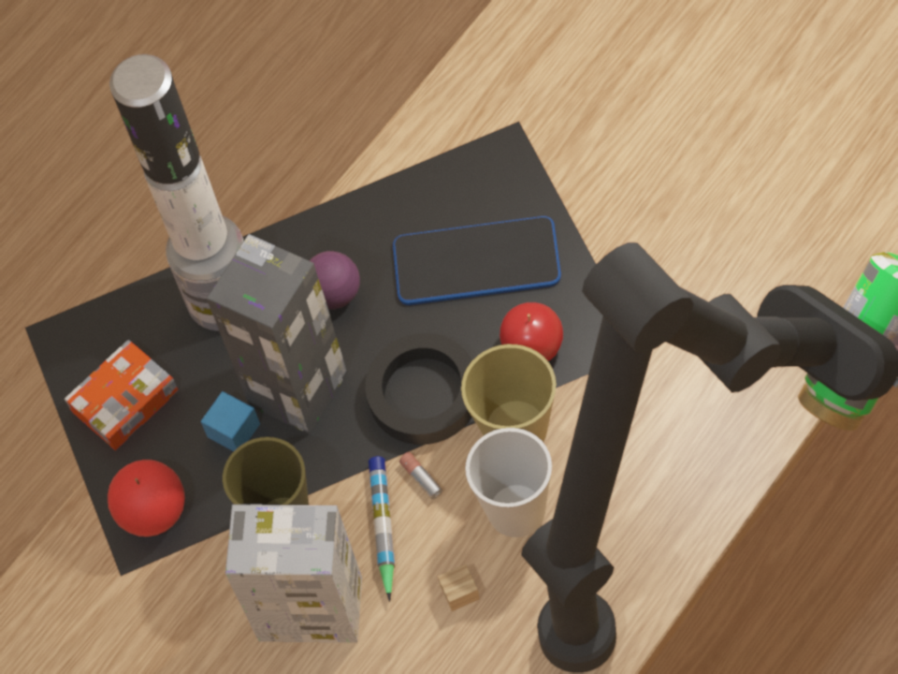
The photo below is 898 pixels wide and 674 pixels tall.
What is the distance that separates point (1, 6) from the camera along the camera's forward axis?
348.3 cm

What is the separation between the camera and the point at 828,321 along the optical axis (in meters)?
1.894

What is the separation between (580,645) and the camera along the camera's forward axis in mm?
2018

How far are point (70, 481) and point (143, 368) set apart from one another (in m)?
0.938

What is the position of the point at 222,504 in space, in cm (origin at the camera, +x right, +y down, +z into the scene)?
(-21.5, 15.8, 215.5)

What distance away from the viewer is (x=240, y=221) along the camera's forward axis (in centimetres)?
326.1

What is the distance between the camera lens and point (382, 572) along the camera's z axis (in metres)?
2.093

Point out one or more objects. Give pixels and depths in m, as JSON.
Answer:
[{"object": "box", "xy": [295, 573], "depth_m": 1.933}, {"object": "can", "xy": [154, 119], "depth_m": 1.941}]

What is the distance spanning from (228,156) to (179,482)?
1.258 metres

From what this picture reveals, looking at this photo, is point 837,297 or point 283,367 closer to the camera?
point 283,367

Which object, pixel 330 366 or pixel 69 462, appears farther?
pixel 69 462

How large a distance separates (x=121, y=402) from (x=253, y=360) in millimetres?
174

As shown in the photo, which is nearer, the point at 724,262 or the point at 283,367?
the point at 283,367

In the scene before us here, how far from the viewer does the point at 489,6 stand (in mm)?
2392

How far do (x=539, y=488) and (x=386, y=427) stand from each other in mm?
160

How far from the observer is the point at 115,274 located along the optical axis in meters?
3.240

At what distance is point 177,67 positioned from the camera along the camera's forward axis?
339.7cm

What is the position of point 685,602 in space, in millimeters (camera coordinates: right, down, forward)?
(214, 240, 2064)
